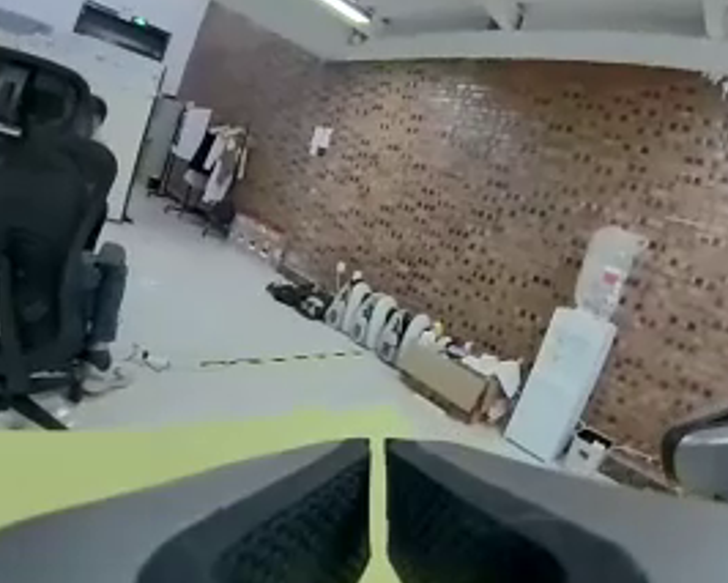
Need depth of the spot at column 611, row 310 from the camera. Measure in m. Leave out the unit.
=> 2.07
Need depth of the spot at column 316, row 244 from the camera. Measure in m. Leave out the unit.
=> 4.12
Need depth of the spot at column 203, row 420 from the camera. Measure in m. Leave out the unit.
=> 1.65
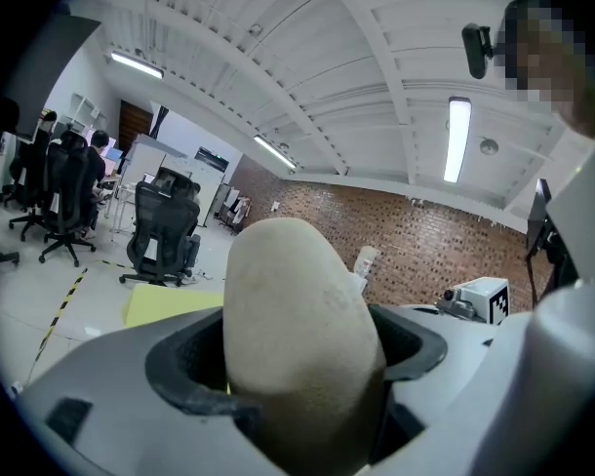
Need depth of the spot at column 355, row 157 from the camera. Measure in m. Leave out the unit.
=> 2.64
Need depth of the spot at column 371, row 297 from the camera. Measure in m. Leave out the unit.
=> 2.22
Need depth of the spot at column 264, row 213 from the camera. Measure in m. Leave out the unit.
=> 4.77
